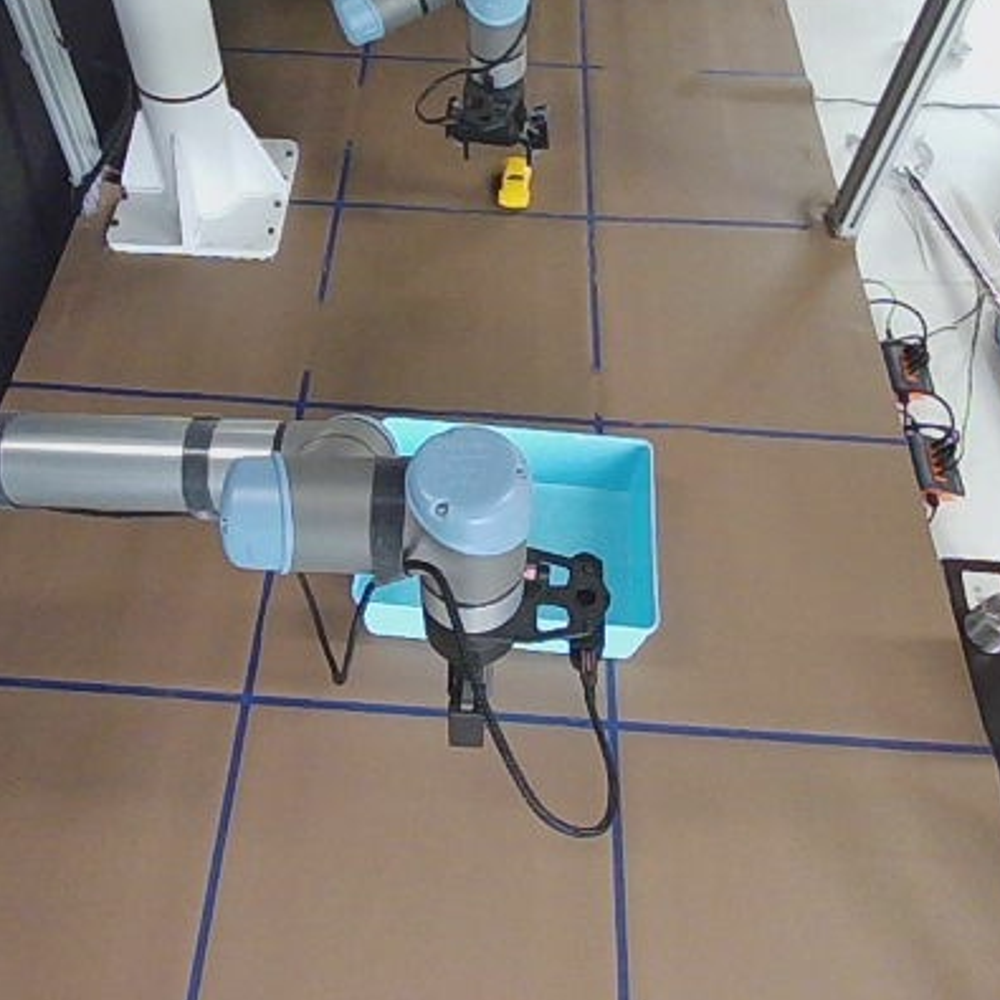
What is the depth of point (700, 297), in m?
1.368
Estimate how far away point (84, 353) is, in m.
1.303
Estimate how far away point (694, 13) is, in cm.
179.5
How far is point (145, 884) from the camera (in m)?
0.917
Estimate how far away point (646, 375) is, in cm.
128.3
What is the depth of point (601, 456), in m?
1.130
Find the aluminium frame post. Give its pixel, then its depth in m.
(910, 105), 1.245 m
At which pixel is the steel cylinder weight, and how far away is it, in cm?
(998, 624), 108.4 cm
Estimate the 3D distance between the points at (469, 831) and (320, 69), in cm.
132.0
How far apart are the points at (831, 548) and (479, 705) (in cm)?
63.0
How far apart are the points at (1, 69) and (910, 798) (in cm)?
149.1
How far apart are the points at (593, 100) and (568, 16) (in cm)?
26.1
